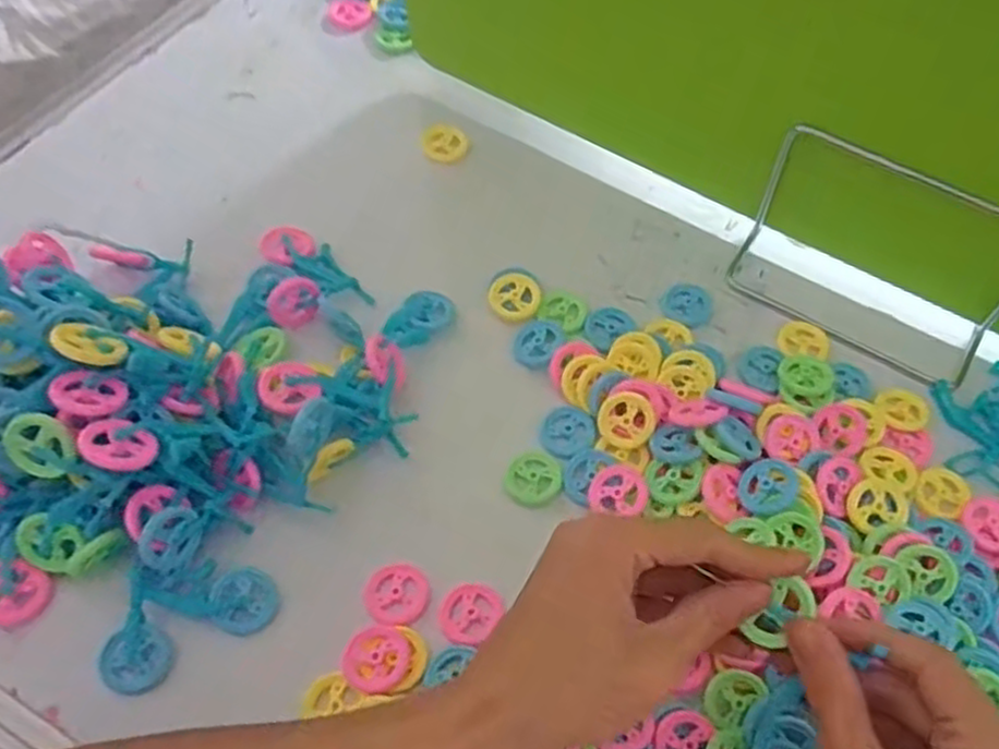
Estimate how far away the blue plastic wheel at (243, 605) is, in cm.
36.8
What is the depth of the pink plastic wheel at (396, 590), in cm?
37.6
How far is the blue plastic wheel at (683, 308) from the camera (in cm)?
46.3
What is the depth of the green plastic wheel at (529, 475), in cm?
40.7
